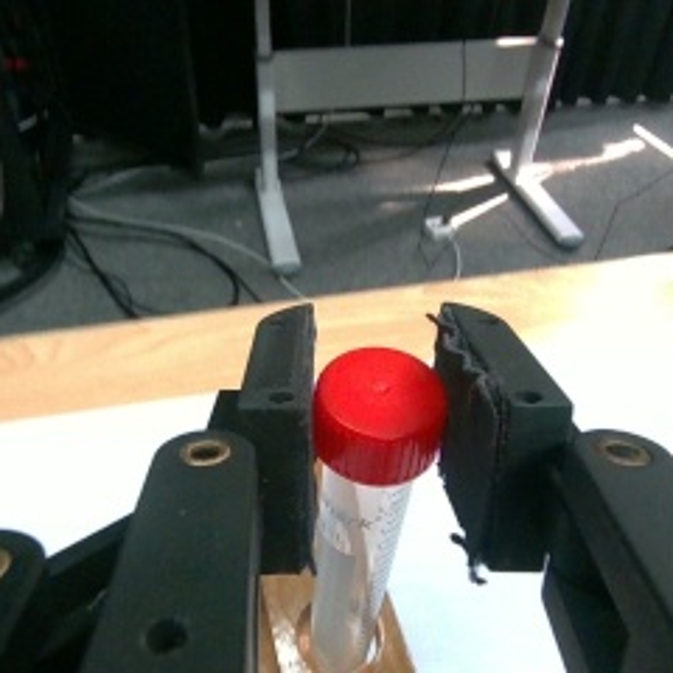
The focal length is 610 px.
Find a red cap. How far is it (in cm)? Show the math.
Location: (379, 408)
Opposite edges: (379, 349), (379, 483)
Apparent size = 483 - 349 = 134 px
Actual size: about 2.1 cm
Distance = focal length * actual size / apparent size = 610 * 2.1 / 134 = 9.6 cm
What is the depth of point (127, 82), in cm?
154.2
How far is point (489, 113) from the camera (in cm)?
215.9
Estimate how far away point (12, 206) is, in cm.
128.8
